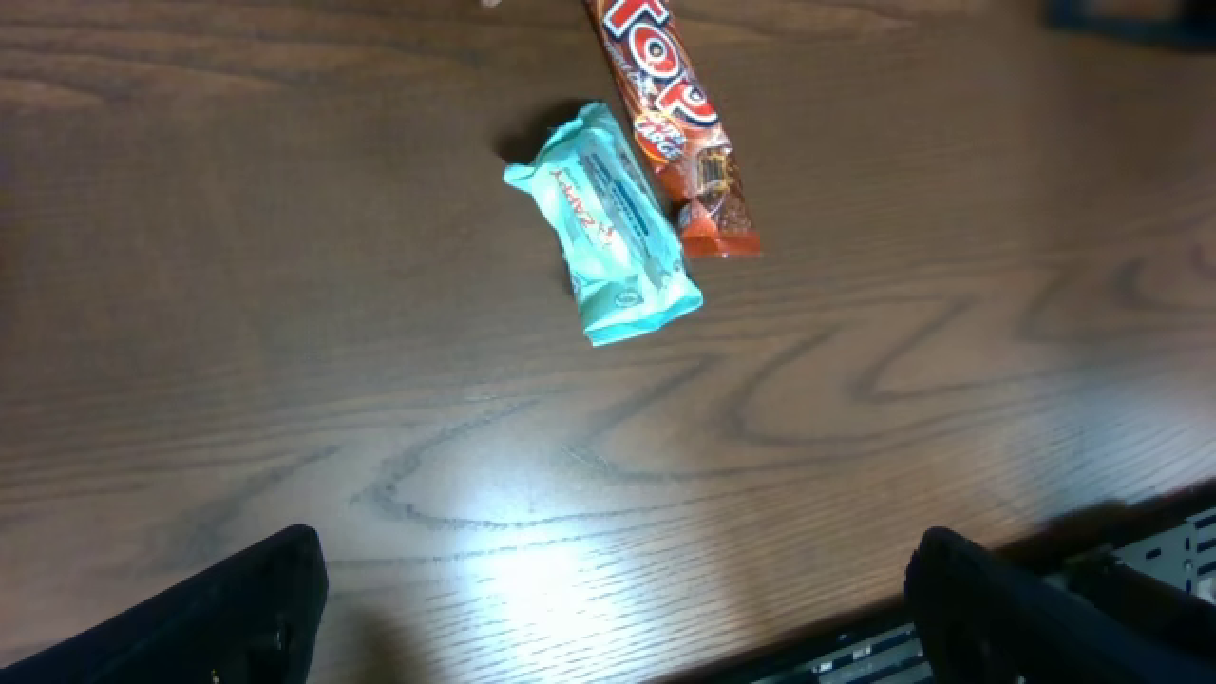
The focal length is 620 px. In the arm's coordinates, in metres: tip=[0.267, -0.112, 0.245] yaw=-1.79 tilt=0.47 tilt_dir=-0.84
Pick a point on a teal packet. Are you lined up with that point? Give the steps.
Teal packet: at (584, 181)
Where the gripper would land: (479, 366)
Offset right in the image ≈ 0.047 m
Offset up in the image ≈ 0.096 m
Image right, in the arm's axes = (cos(yaw), sin(yaw)) = (cos(-1.79), sin(-1.79)) = (-0.217, -0.976)
Image up, in the arm's axes = (-sin(yaw), cos(yaw)) = (0.976, -0.217)
Move = offset right × image right + offset up × image up = 0.047 × (-0.217, -0.976) + 0.096 × (0.976, -0.217) = (0.083, -0.067) m
Target = tip + move = (0.267, -0.112) + (0.083, -0.067) = (0.350, -0.179) m
Length of the move = √(0.083² + (-0.067)²) = 0.107 m
Lined up (within 0.02 m)? 0.107 ≥ 0.02, so no
